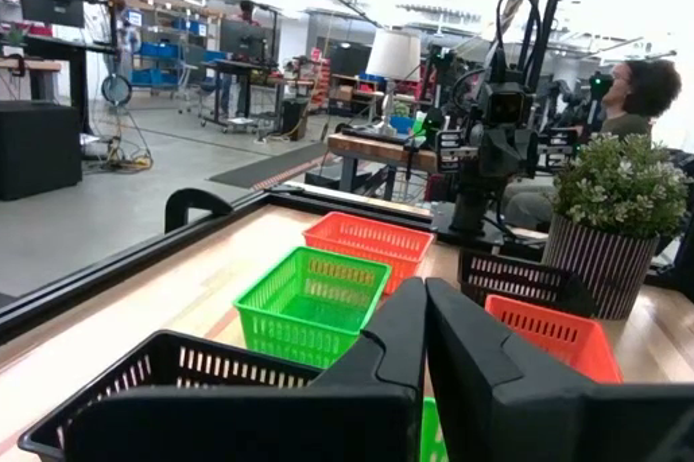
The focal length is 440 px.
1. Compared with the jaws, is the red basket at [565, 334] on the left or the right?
Right
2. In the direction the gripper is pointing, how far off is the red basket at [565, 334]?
~29.2 cm
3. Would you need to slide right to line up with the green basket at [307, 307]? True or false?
False
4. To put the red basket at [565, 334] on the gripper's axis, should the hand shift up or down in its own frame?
Down
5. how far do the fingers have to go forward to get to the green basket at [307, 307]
~32.3 cm
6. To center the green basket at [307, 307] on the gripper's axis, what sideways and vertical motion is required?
10.1 cm to the left, 19.6 cm down
